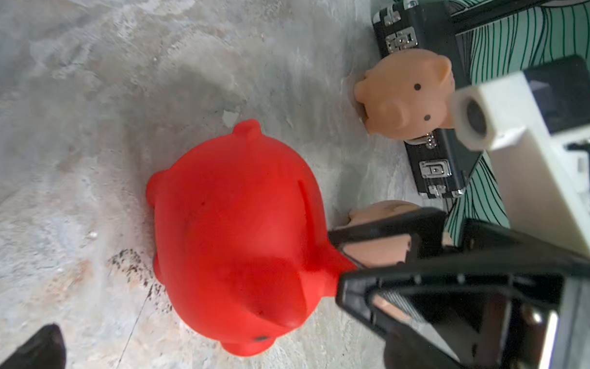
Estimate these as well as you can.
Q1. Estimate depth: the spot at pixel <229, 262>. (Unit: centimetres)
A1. 16.1

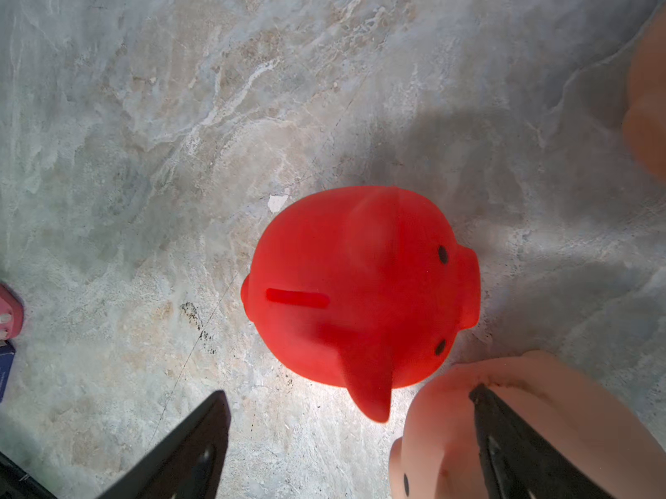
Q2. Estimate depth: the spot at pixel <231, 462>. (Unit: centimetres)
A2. 26.9

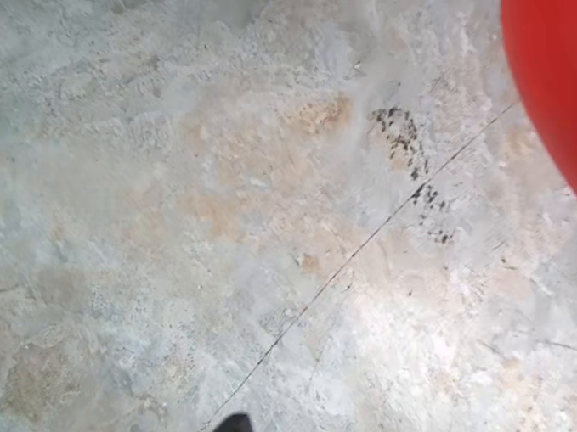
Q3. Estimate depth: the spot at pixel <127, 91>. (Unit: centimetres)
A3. 30.9

